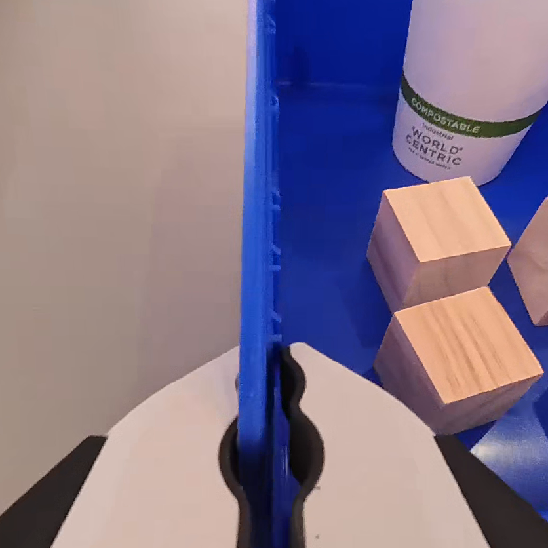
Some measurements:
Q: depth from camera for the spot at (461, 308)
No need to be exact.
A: About 19 cm
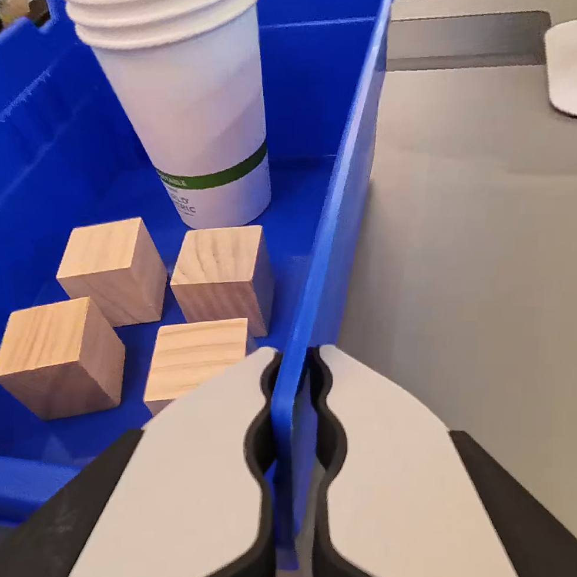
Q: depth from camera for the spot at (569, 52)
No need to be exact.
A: About 43 cm
